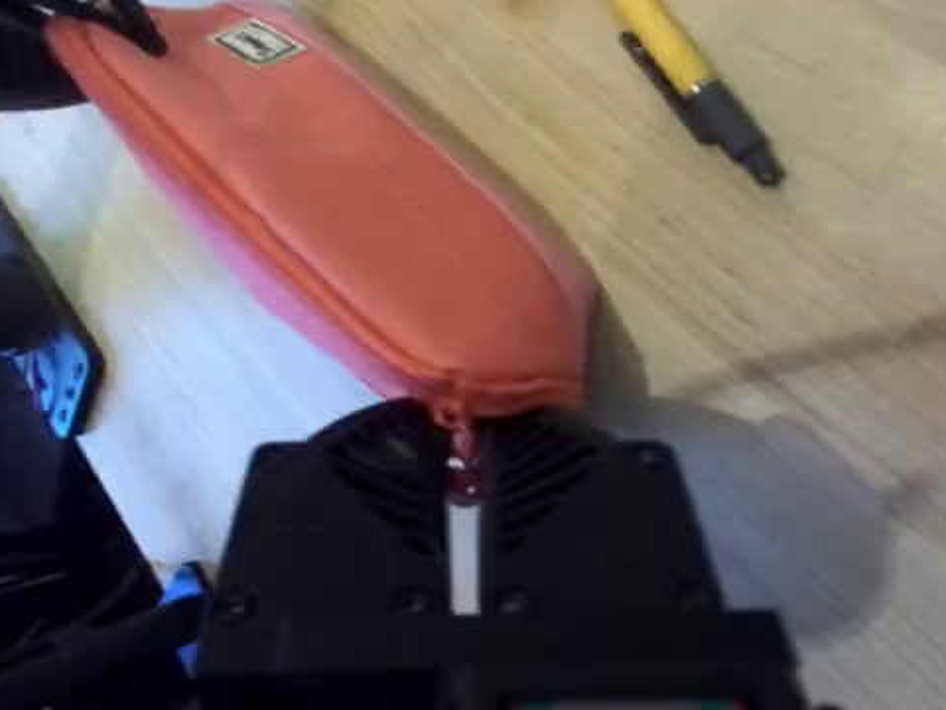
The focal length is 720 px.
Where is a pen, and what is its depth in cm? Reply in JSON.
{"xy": [718, 121], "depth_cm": 20.2}
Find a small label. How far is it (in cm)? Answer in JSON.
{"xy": [255, 40], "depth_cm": 26.7}
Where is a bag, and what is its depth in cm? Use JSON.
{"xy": [373, 243], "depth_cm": 19.4}
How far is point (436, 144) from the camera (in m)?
0.238
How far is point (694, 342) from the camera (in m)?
0.219
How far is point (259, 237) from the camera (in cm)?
19.3
